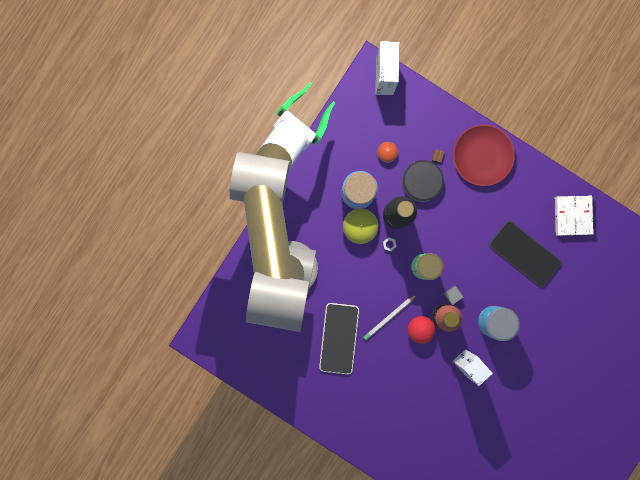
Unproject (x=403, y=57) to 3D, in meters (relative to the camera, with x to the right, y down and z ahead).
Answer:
(0.231, -0.505, 3.010)

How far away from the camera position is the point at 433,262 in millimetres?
2144

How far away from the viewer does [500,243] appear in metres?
2.271

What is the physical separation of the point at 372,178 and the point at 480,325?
0.386 m

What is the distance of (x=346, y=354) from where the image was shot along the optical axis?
2265 millimetres

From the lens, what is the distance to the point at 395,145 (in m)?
2.258

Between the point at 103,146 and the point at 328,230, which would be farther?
the point at 103,146

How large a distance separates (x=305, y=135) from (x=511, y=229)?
1.712 ft

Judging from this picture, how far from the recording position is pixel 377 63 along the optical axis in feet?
7.301

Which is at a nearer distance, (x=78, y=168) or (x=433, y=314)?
(x=433, y=314)

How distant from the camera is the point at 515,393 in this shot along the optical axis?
2271mm

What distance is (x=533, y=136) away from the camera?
9.857 ft

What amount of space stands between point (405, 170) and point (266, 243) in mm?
503

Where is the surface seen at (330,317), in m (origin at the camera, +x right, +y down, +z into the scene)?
(0.022, 0.161, 2.267)

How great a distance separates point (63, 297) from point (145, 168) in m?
0.420

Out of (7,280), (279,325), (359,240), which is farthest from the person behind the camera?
(7,280)

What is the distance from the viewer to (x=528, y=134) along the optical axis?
300.5cm
